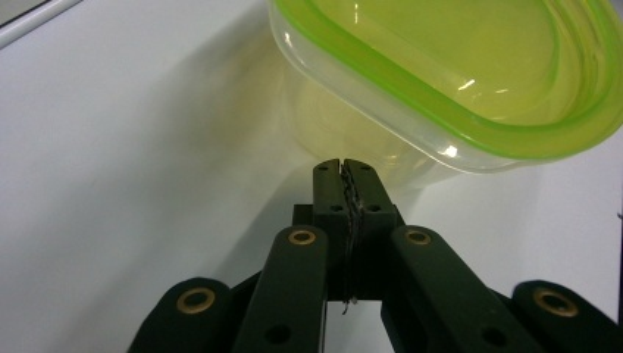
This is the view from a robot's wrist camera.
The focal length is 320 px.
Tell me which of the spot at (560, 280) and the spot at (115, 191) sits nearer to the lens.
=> The spot at (115, 191)
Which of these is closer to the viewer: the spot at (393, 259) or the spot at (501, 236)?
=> The spot at (393, 259)
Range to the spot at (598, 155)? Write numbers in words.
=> Sixteen centimetres
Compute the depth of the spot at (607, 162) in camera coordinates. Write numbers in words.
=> Sixteen centimetres
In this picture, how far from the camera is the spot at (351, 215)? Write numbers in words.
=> Eight centimetres
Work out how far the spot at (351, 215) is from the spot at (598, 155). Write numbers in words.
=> Sixteen centimetres
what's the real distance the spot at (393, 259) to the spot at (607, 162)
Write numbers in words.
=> Sixteen centimetres
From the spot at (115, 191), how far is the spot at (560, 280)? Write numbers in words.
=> Sixteen centimetres
